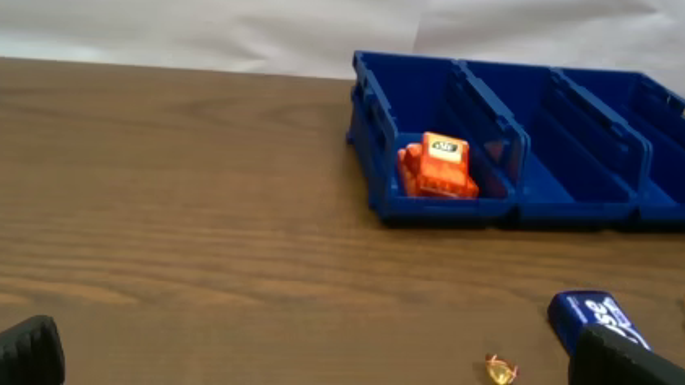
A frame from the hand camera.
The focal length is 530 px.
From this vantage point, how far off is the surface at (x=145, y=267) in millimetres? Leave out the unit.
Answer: 334
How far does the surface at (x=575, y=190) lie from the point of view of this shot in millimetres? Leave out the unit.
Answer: 468
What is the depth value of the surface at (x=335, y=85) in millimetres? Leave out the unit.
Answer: 608
